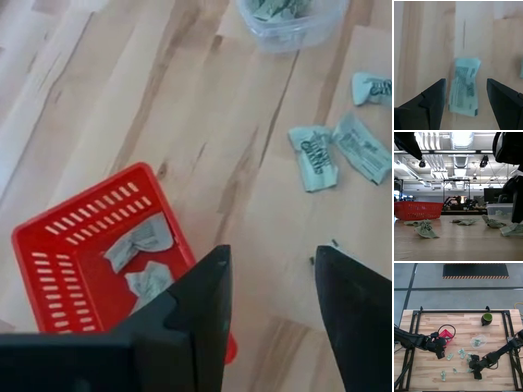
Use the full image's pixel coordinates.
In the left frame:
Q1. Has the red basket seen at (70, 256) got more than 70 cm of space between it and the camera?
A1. nope

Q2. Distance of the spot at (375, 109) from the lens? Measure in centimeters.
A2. approx. 29.7 cm

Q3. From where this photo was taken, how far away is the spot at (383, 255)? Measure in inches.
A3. approx. 10.3 in

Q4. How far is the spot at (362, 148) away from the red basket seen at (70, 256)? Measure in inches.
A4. approx. 10.4 in

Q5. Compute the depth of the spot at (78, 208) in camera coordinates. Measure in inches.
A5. approx. 11.0 in

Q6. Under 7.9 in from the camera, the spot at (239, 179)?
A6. nope

